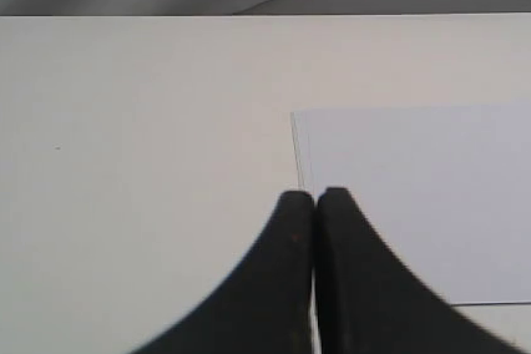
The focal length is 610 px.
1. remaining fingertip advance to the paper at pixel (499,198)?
303 mm.
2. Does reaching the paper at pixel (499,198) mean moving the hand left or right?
Right.
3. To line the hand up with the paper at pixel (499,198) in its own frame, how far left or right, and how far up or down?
Right: 140 mm, down: 163 mm.
